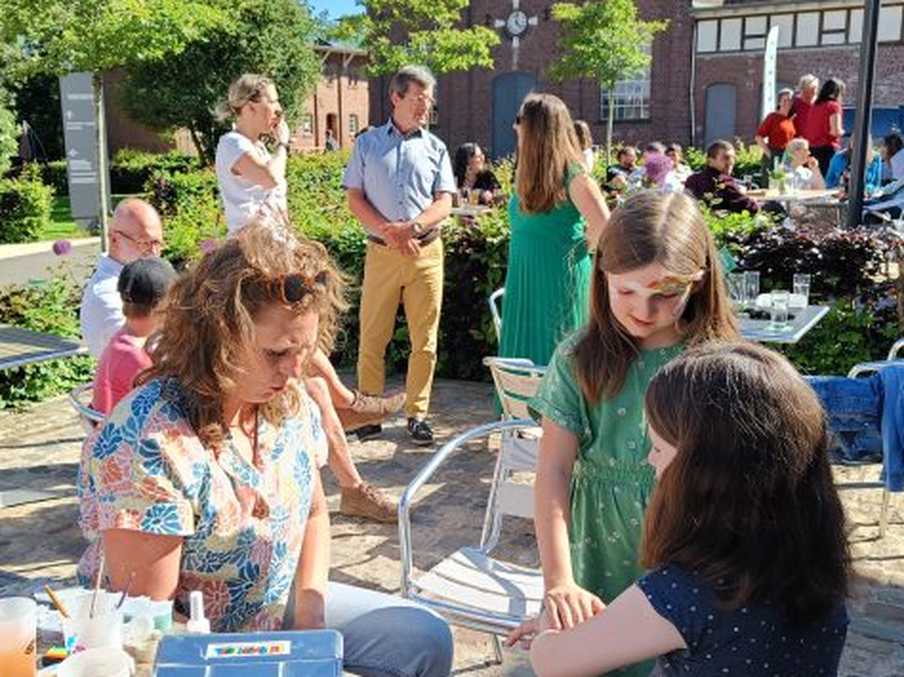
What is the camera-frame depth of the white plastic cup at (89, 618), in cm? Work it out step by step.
Edge pixels: (91, 590), (91, 648)
Real size parallel to the image plane ≈ 9.2 cm
Size in the image = 648 - 590 = 58 px
Focal length ≈ 930 px
Distance from the camera = focal length · real size / size in the image = 930 · 9.2 / 58 = 147.5 cm
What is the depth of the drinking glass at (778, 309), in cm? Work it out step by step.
Edge pixels: (780, 290), (778, 328)
Real size parallel to the image plane ≈ 17.9 cm
Size in the image = √((780 - 778)² + (328 - 290)²) = 38 px
Distance from the camera = focal length · real size / size in the image = 930 · 17.9 / 38 = 438.1 cm
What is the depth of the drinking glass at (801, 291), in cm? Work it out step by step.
Edge pixels: (801, 273), (797, 309)
Real size parallel to the image plane ≈ 18.9 cm
Size in the image = √((801 - 797)² + (309 - 273)²) = 36 px
Distance from the camera = focal length · real size / size in the image = 930 · 18.9 / 36 = 488.2 cm
